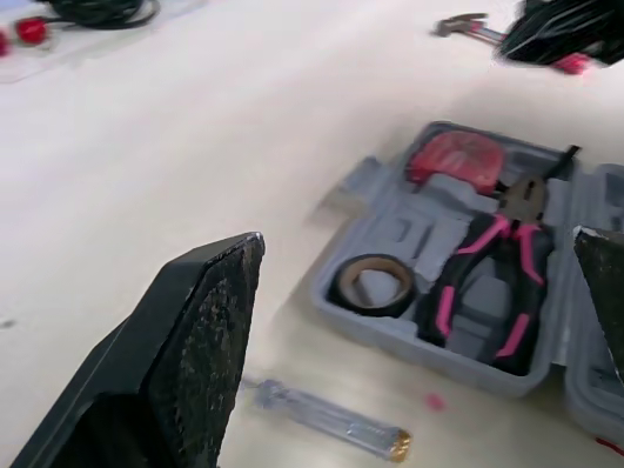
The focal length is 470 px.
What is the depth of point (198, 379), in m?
0.07
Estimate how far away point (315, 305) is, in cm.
21.5
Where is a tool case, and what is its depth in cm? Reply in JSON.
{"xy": [411, 222], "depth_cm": 26.3}
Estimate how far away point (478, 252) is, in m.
0.24
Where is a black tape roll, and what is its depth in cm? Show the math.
Location: (343, 291)
Endpoints: (331, 285), (414, 285)
Apparent size = 414 - 331 = 83 px
Actual size ≈ 4.0 cm
Distance from the camera = focal length * actual size / apparent size = 470 * 4.0 / 83 = 22.7 cm
